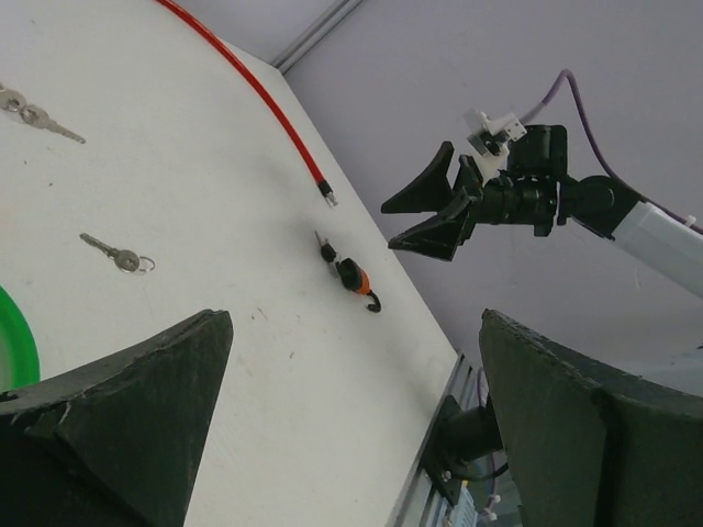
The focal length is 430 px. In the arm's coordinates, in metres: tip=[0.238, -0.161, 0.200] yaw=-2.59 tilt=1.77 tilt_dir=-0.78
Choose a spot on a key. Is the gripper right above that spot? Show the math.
Key: pixel (35, 115)
Going straight down, the gripper lands at: (78, 502)
Gap right in the picture ≈ -0.174 m
Gap up in the picture ≈ 0.213 m
Picture right, in the arm's axes = (cos(yaw), sin(yaw)) = (cos(-2.59), sin(-2.59)) = (-0.852, -0.524)
Picture up, in the arm's axes = (-sin(yaw), cos(yaw)) = (0.524, -0.852)
Move = gap right × picture right + gap up × picture up = -0.174 × (-0.852, -0.524) + 0.213 × (0.524, -0.852) = (0.260, -0.090) m
Goal = tip + move = (0.238, -0.161) + (0.260, -0.090) = (0.498, -0.251) m
Distance to move = √(0.260² + (-0.090)²) = 0.275 m
Lined up (within 0.02 m)? 0.275 ≥ 0.02, so no
